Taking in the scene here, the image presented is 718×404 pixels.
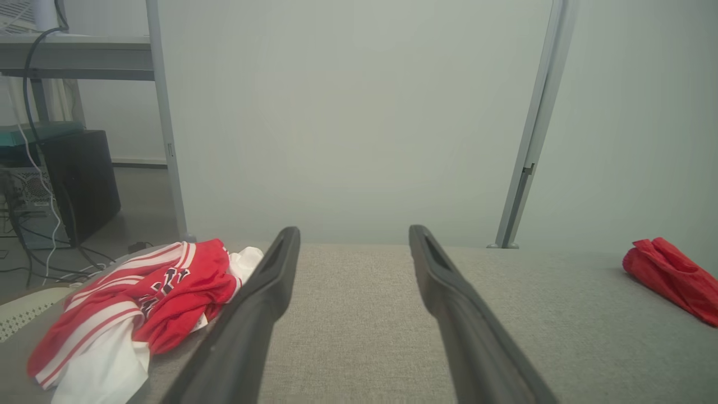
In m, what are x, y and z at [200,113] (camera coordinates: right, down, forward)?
(-0.397, -0.256, 0.691)

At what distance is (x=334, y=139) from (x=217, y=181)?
0.339 m

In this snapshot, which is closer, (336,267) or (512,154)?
(336,267)

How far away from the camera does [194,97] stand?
0.678 metres

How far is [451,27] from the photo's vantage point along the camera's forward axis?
65.3 cm

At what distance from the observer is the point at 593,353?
0.289 m

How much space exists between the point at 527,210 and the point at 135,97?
2.849m

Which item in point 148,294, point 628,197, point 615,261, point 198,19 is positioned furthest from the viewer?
point 628,197

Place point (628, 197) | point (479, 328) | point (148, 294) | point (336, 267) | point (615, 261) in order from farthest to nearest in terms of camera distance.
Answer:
point (628, 197) → point (615, 261) → point (336, 267) → point (148, 294) → point (479, 328)

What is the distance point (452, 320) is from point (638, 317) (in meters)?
0.465

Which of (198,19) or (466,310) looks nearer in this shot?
(466,310)

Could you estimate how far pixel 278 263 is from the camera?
8.3 cm

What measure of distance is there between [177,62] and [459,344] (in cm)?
84.0

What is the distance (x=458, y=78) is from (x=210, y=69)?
615mm

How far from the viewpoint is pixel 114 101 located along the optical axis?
2.199 meters

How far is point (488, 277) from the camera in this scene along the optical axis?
1.399 feet

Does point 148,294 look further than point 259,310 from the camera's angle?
Yes

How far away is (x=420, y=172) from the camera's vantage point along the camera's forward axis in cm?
77.7

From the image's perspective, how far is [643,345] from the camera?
301mm

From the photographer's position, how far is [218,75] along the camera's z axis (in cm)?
66.3

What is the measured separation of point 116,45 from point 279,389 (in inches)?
34.71

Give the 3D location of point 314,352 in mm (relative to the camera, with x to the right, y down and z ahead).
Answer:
(-43, 138, 275)

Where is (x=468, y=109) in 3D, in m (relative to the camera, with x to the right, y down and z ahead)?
(0.291, -0.277, 0.724)
